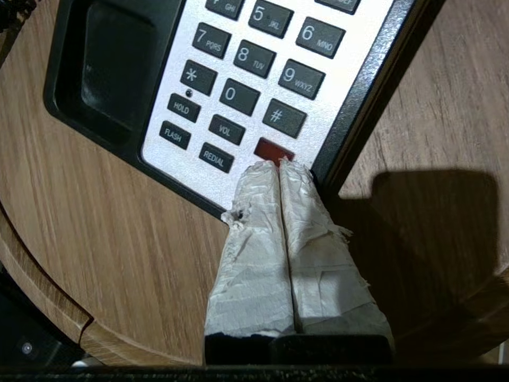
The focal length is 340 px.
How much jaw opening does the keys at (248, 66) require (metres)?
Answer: 0.010 m
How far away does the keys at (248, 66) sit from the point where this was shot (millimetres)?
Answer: 133 mm
